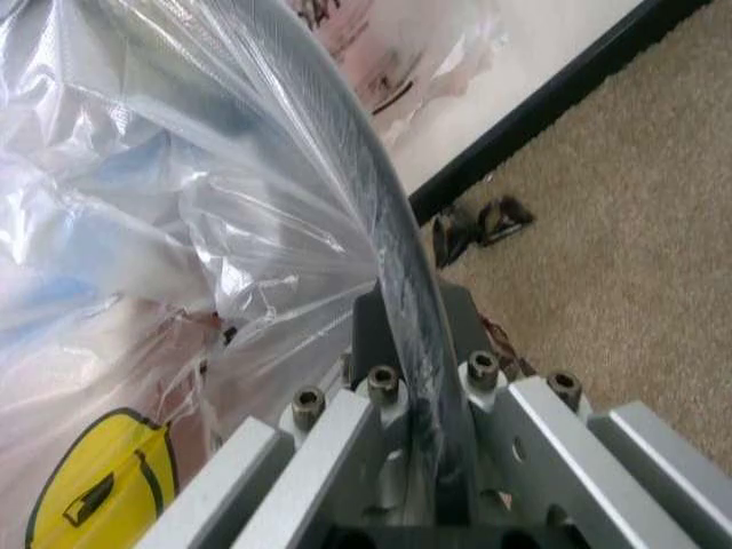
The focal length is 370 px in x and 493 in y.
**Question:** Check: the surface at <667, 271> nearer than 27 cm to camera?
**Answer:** nope

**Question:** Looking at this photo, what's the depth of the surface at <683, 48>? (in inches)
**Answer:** 15.2 in

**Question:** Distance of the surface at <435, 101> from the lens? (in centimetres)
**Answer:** 40.8 cm

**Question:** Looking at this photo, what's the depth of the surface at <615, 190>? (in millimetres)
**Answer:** 397 mm

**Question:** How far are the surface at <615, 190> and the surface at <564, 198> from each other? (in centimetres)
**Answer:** 5.0 cm

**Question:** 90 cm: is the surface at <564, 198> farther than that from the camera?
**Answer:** nope

